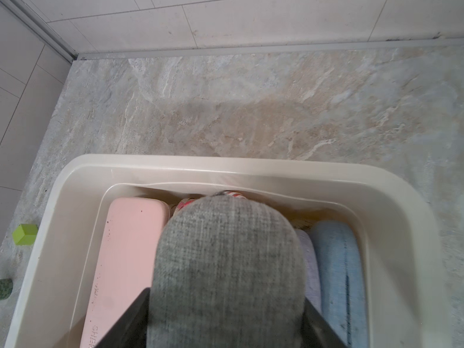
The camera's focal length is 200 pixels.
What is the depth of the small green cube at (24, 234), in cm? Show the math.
Actual size: about 4.4 cm
Opposite edges: (24, 224), (24, 245)
Size in the image = 245 - 224 = 21 px
Depth = focal length * actual size / size in the image = 200 * 4.4 / 21 = 41.9 cm
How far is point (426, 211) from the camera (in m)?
0.119
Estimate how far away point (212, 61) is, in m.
0.421
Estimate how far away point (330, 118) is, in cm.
32.4
